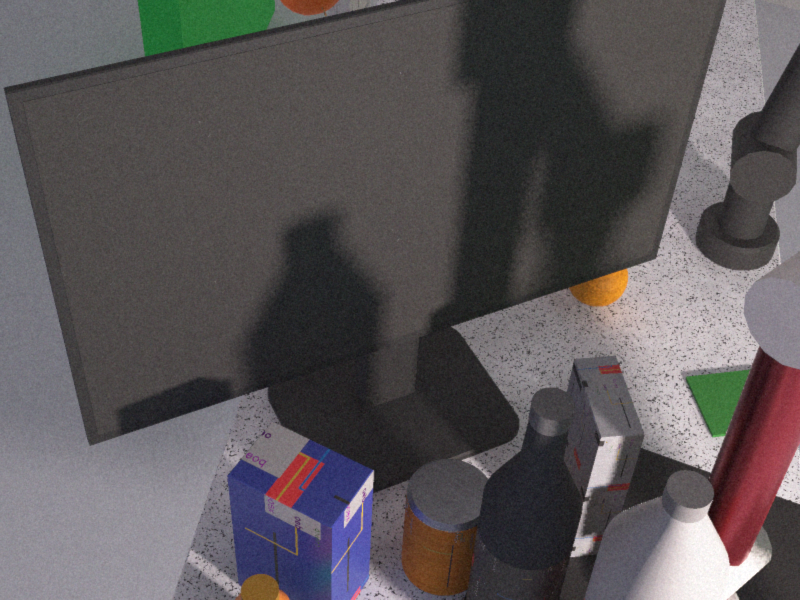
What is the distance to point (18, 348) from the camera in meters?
2.345

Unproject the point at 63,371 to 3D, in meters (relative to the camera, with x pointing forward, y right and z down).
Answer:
(2.308, -0.667, 0.142)

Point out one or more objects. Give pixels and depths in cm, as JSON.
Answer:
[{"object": "box", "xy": [600, 445], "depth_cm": 94.8}, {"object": "bottle", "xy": [529, 512], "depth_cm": 84.8}]

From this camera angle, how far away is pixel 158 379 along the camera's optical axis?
0.986 metres

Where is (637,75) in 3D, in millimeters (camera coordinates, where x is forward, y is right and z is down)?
(1002, 204, -193)

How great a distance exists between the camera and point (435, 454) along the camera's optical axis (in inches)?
44.52

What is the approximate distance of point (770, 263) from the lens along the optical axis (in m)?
1.361

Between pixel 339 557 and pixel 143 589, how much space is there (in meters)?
1.146

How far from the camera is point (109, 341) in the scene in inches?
36.63

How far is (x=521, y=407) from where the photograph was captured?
46.86 inches

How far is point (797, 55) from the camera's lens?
118.3 centimetres

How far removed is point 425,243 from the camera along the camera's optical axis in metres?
1.024

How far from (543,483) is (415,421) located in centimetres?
33.3

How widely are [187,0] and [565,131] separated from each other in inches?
64.46

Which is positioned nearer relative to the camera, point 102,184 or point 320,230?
point 102,184

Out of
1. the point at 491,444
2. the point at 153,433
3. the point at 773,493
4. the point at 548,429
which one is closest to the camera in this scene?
the point at 548,429

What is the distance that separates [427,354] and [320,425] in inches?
5.75

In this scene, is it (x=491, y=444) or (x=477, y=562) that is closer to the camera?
(x=477, y=562)
